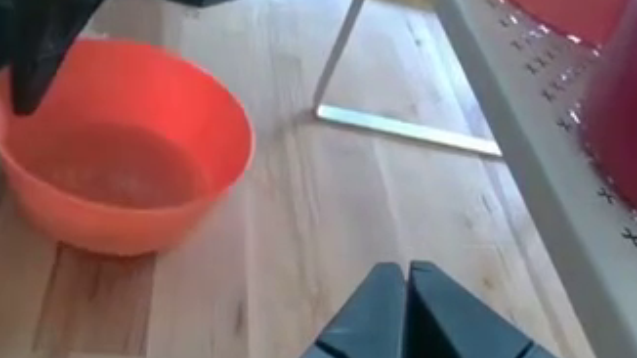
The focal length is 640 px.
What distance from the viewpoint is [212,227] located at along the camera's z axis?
330 mm

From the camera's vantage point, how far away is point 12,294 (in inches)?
10.53

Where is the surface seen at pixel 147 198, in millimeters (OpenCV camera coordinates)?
(-85, 10, 322)

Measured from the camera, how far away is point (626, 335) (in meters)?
0.140

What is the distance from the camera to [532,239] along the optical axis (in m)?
0.413

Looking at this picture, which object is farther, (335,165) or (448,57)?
(448,57)

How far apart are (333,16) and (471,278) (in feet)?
0.913

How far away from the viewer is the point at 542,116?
0.197 metres

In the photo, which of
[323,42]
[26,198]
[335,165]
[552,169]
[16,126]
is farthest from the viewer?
[323,42]

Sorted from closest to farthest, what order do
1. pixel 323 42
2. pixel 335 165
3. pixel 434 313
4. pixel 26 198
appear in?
pixel 434 313, pixel 26 198, pixel 335 165, pixel 323 42

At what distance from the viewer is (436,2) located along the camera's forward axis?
0.261 meters

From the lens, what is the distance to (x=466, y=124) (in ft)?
1.608

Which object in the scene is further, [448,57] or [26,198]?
[448,57]

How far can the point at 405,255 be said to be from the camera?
0.361m

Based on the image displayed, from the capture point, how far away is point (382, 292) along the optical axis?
9.0cm

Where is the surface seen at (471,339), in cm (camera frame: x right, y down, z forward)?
(1.8, 1.9, 7.5)

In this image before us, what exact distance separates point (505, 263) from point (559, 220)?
0.749 feet

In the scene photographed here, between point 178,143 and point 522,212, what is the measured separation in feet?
0.773

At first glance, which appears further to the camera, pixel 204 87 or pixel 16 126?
pixel 204 87

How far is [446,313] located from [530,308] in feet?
1.009

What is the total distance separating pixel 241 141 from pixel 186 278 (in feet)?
0.231

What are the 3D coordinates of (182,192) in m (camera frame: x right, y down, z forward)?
(-0.069, 0.007, 0.331)

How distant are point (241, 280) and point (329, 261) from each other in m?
0.052
